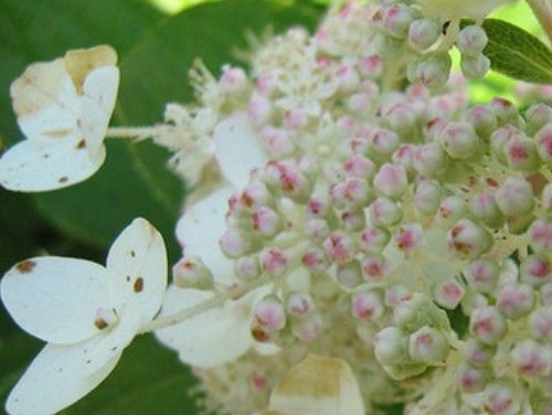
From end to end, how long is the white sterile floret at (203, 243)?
Judging from the image, the white sterile floret at (203, 243) is about 3.4 centimeters long.
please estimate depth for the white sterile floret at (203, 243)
The photo places the white sterile floret at (203, 243) at a depth of 23.6 centimeters.
